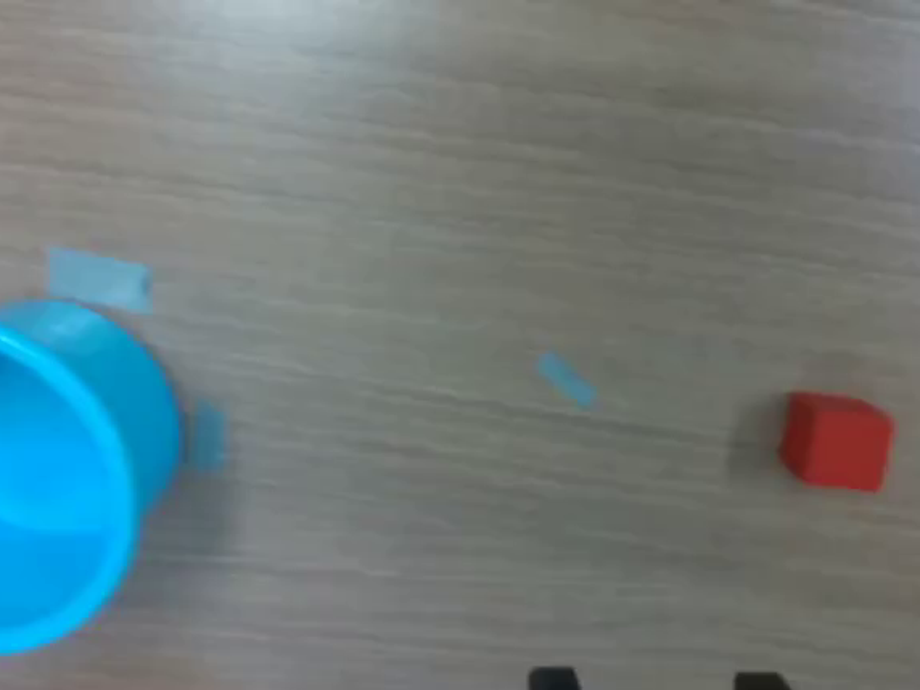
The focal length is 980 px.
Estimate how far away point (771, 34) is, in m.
0.31
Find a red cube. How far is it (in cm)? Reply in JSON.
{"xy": [835, 446], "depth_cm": 31.5}
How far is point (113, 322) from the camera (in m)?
0.33
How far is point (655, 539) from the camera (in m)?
0.35
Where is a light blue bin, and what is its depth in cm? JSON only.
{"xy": [20, 563], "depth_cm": 32.6}
